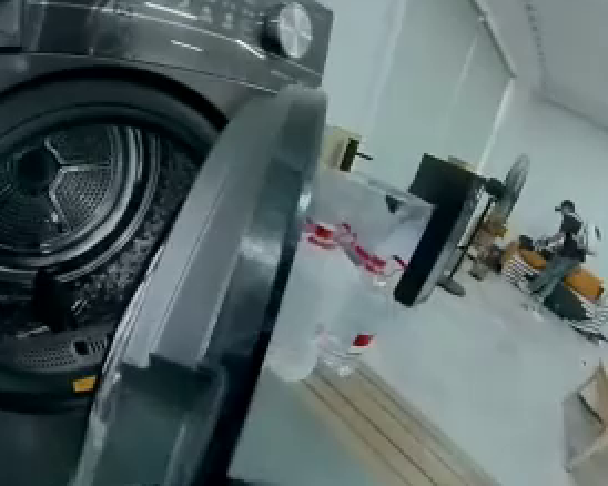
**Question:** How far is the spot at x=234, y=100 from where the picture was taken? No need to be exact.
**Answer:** 39 cm

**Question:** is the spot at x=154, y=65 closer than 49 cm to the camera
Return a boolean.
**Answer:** true

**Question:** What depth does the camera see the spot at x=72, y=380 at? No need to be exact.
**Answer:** 38 cm

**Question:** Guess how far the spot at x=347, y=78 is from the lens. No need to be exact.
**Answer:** 180 cm

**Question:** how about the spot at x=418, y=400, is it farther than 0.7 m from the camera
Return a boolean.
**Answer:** true

